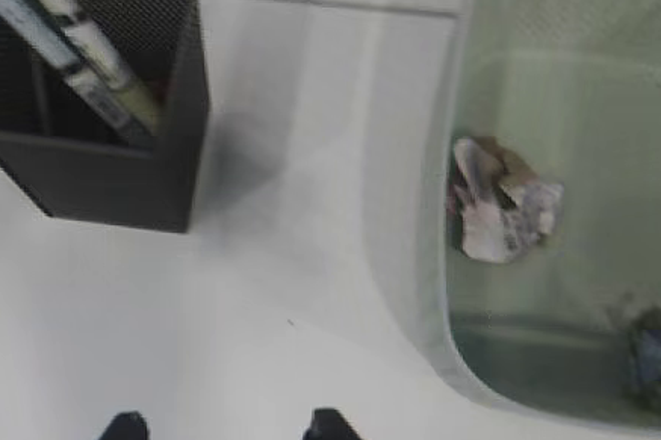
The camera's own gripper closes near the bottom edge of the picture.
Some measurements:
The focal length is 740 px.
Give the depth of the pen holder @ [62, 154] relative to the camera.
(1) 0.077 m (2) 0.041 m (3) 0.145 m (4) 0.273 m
4
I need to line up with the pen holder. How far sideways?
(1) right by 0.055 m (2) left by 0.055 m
2
